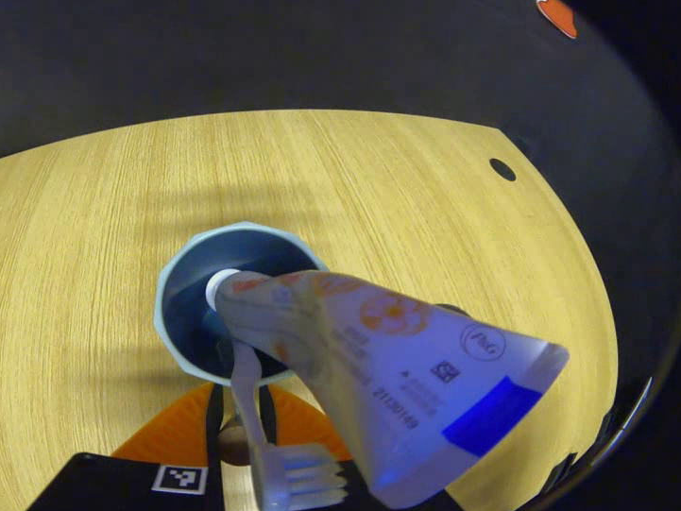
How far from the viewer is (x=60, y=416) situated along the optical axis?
0.500 feet

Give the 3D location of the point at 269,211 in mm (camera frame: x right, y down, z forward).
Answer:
(-76, -56, 322)

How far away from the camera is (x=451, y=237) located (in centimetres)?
37.9

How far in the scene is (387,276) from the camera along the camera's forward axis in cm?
32.1

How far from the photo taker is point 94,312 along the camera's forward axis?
0.214 metres

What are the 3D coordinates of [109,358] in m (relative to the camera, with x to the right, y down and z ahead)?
(-0.200, 0.111, 0.199)

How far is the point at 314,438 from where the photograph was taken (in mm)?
90

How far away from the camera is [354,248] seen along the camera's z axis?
32.8 centimetres

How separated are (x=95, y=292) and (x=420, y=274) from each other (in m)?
0.348

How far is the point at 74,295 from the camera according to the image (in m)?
0.214

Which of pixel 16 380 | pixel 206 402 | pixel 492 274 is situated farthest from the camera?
pixel 492 274

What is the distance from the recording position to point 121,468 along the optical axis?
0.047 metres

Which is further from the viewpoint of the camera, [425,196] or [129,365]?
[425,196]

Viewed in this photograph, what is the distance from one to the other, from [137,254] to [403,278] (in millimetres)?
284

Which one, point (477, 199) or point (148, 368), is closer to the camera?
point (148, 368)

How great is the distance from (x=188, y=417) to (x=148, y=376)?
0.162 metres

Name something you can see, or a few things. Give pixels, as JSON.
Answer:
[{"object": "toothpaste tube", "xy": [400, 371]}]

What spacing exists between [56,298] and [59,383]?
0.349 feet
